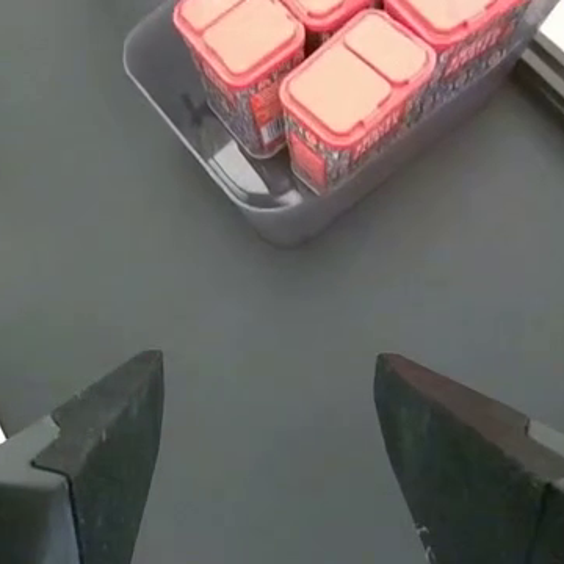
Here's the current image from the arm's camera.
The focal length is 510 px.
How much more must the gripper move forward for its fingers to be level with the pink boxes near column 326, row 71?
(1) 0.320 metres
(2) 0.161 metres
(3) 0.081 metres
2
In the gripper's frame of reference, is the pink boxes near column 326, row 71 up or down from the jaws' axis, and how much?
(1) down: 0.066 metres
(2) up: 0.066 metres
2
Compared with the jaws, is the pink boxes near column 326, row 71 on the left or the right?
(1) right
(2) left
1
